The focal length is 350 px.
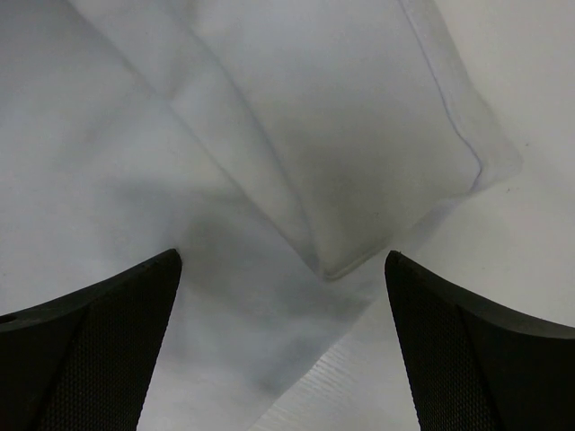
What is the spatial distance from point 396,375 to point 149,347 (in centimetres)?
13.3

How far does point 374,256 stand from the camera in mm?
164

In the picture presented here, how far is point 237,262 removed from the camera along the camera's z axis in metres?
0.155

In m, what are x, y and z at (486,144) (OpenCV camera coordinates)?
(0.085, -0.031, 0.155)

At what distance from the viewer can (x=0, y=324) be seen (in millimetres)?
73

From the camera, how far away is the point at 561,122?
15.8 cm

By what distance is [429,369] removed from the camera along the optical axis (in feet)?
0.326

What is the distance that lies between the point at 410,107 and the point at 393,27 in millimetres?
31

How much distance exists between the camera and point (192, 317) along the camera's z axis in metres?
0.160

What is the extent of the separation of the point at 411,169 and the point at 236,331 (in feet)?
0.358

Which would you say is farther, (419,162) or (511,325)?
(419,162)

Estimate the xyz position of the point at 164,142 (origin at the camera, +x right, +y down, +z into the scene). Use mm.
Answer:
(-50, -27, 135)

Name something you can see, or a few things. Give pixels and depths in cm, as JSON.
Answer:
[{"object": "stitched hem", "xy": [358, 259], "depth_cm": 16.3}]

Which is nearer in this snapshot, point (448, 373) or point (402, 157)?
point (448, 373)

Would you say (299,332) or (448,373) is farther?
(299,332)

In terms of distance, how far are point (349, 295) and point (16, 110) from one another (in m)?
0.154

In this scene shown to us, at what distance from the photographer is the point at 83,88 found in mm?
126

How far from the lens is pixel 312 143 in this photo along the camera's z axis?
0.471 feet
